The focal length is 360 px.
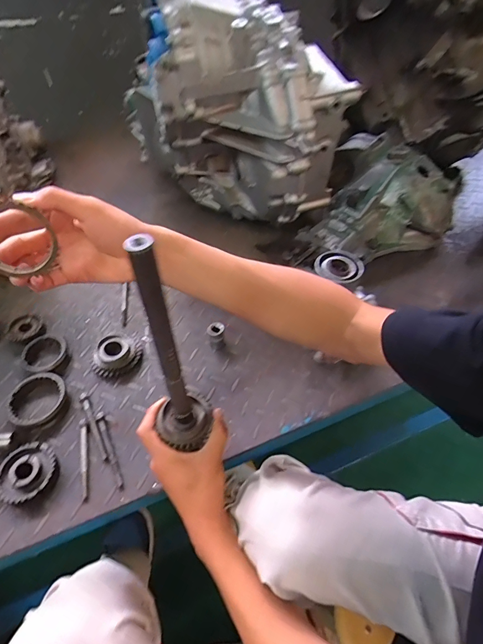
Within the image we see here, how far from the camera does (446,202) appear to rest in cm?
69.4

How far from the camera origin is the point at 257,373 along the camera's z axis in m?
0.551

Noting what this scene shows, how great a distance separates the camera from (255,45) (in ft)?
1.676

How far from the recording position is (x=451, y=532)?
0.415 metres

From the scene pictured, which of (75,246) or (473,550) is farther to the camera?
(473,550)

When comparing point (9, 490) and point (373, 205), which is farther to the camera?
point (373, 205)

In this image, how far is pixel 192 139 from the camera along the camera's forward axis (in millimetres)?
610

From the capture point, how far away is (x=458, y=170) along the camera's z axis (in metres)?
0.936

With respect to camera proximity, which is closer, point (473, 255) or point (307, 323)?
point (307, 323)

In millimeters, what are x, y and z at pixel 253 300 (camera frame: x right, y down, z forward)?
(13, -24, 390)

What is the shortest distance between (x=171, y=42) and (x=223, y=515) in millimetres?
593

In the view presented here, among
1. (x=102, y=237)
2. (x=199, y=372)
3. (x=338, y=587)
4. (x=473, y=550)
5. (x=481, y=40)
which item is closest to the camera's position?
(x=102, y=237)

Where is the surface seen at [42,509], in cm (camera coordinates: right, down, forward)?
(-24.0, 22.6, 44.3)

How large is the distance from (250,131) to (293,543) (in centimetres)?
54.1

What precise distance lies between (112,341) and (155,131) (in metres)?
0.392

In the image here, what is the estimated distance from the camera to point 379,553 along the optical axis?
37.6cm

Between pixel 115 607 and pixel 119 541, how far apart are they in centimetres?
45.3

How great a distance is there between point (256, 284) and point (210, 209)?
0.492 meters

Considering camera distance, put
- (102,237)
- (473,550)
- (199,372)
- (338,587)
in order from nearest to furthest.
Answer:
(102,237), (338,587), (473,550), (199,372)

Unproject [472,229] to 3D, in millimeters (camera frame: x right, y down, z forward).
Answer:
(487, -196, 769)

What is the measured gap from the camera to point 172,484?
0.407 meters

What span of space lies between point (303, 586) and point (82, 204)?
41.5 centimetres

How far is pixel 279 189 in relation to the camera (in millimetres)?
629
